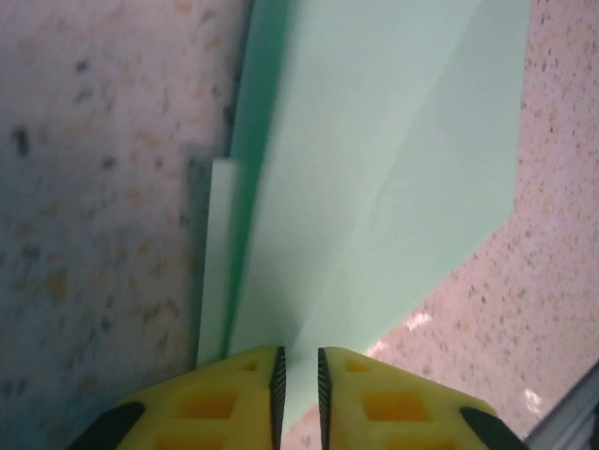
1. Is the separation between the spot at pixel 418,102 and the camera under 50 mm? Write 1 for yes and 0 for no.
0
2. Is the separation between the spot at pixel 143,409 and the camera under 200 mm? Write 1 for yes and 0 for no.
1
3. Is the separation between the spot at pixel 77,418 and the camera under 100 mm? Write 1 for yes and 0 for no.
1
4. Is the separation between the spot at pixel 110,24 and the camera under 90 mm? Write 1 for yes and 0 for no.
1
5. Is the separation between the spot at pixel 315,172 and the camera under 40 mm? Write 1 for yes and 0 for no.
0
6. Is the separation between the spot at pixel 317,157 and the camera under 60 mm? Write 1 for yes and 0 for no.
0
